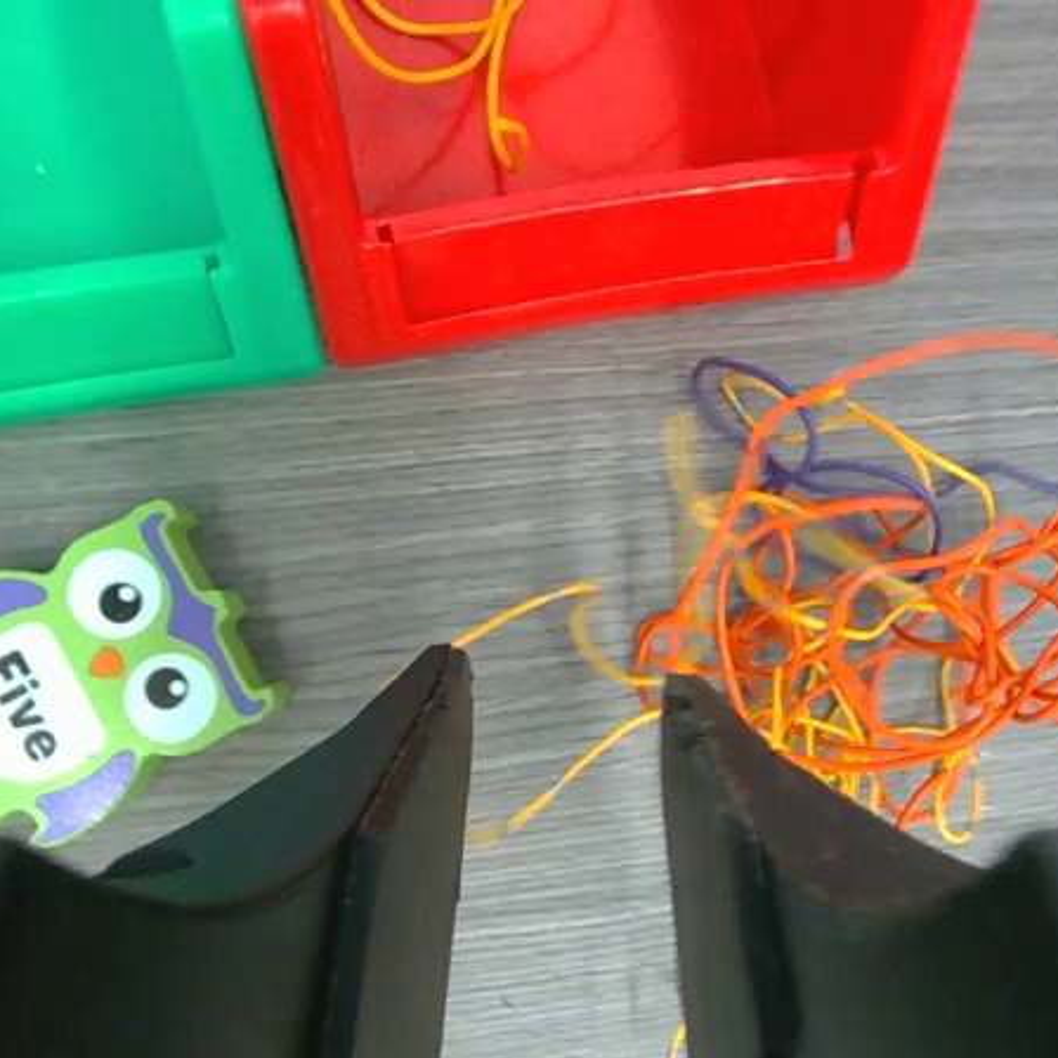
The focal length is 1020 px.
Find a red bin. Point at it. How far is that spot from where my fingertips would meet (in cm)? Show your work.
Where the fingertips would meet: pixel (561, 694), depth: about 14.9 cm
Red bin: pixel (622, 239), depth: about 19.2 cm
Ahead = object depth - fingertip depth = 19.2 - 14.9 = 4.3 cm
Right of the fingertips: about 1.0 cm
Down from the fingertips: about -8.0 cm
Distance = sqrt(ahead^2 + right^2 + down^2) = sqrt(4.3^2 + 1.0^2 + (-8.0)^2) = 9.1 cm
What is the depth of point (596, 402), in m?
0.231
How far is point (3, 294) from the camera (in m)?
0.172
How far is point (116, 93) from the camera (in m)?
0.218
